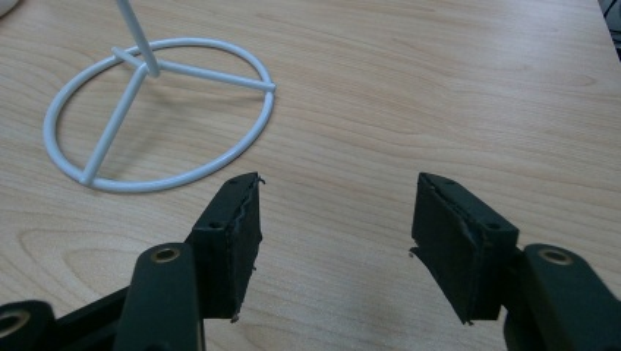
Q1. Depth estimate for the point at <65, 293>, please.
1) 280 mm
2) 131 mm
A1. 2) 131 mm

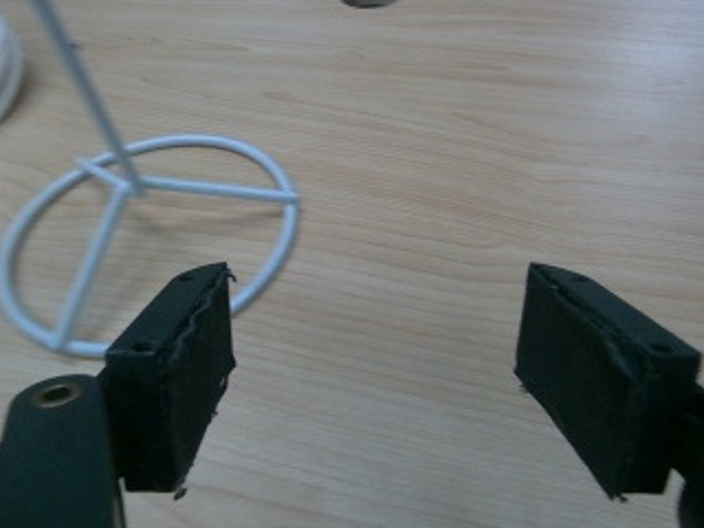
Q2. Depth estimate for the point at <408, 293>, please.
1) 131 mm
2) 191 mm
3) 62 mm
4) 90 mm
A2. 2) 191 mm

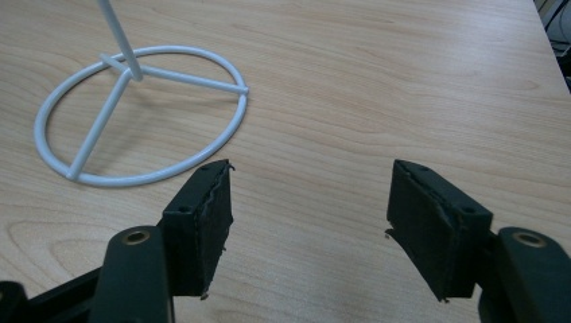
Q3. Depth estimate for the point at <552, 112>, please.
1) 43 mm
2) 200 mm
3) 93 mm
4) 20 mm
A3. 2) 200 mm

